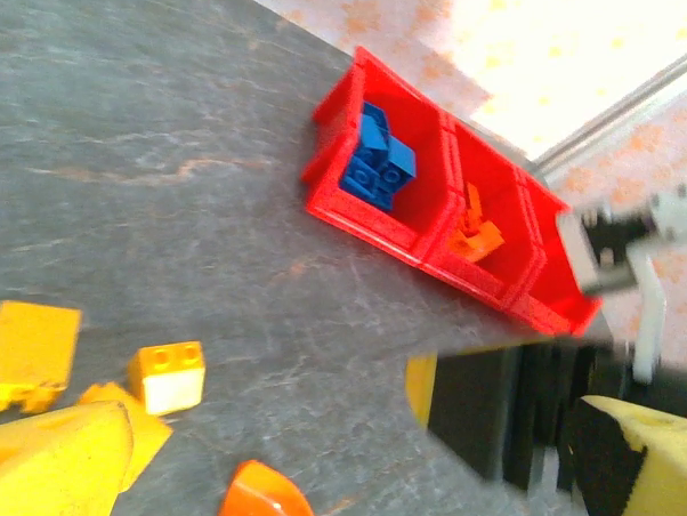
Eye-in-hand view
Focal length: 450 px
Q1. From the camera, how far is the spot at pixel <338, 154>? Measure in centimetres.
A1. approx. 34.9 cm

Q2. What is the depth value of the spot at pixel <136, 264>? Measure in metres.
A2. approx. 0.278 m

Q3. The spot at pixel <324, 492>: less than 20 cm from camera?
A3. no

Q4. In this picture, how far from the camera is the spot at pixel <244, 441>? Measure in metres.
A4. approx. 0.268 m

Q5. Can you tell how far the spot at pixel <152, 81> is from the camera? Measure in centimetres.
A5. approx. 35.6 cm

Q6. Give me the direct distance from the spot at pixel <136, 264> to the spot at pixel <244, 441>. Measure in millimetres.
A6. approx. 127 mm

